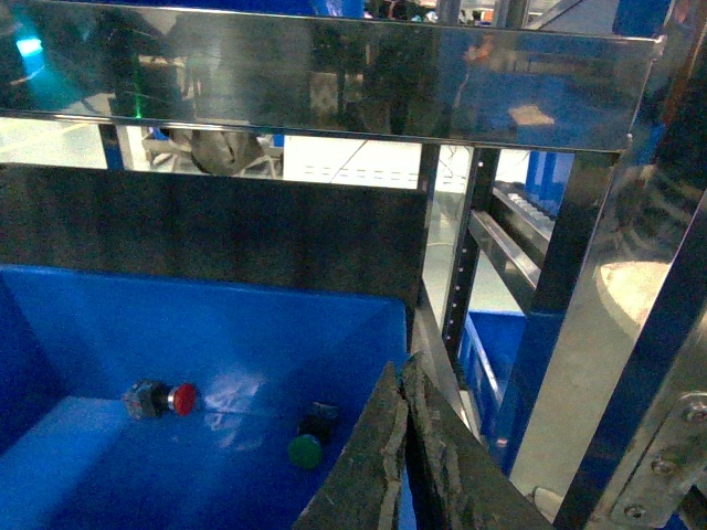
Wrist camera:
- Right or left: which way to slide the gripper toward the blue bin at <263, 352>?
= left
- Right or left: which way to slide the gripper toward the green button at <305, 453>?
= left
- Please estimate how far the blue bin at <263, 352> lies ahead of the gripper tips along its pointing axis. Give it in centimeters. Number only.
= 31.3
- Robot, how far forward along the tool axis is the green button at <305, 453> from your fingertips (centimeters)? Number only.
= 22.4
